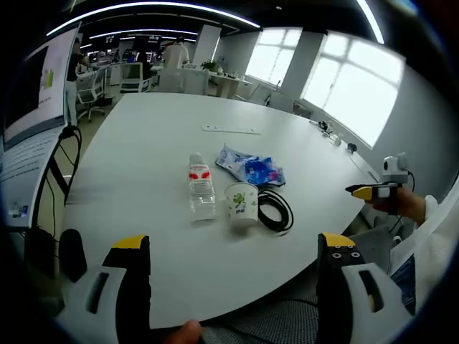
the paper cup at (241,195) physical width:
6.2 centimetres
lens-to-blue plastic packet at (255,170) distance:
43.0 centimetres
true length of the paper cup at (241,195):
9.2 centimetres
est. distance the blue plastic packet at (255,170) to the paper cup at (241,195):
15.0 centimetres
